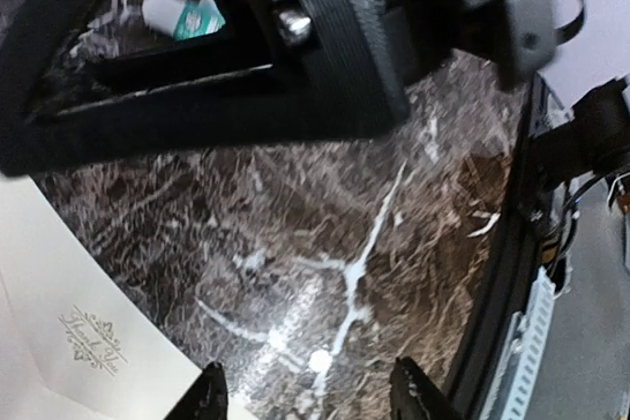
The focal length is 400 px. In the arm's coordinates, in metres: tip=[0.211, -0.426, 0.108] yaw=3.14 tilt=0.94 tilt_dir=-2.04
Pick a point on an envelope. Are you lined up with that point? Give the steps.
Envelope: pixel (53, 360)
Spot straight below the gripper: (196, 350)
Offset right in the image ~ -0.069 m
Offset up in the image ~ -0.010 m
Image right, in the arm's axes = (cos(yaw), sin(yaw)) = (cos(3.14), sin(3.14)) = (-1.000, 0.002)
Image up, in the arm's axes = (-sin(yaw), cos(yaw)) = (-0.002, -1.000)
Move = offset right * image right + offset up * image up = -0.069 * (-1.000, 0.002) + (-0.010) * (-0.002, -1.000) = (0.069, 0.010) m
Goal = tip + move = (0.211, -0.426) + (0.069, 0.010) = (0.280, -0.416) m
Length of the move = sqrt(0.069**2 + 0.010**2) = 0.070 m
Lined up (within 0.02 m)? 0.070 >= 0.02, so no
